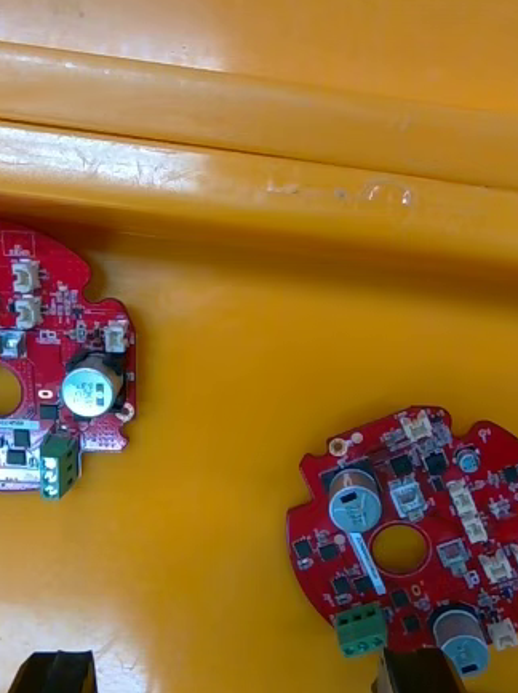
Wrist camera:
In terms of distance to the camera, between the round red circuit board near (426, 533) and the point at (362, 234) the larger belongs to the round red circuit board near (426, 533).
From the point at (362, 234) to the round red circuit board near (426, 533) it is 11.5 cm.
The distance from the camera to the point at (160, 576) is 21.7 cm.
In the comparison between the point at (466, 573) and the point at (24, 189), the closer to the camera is the point at (24, 189).
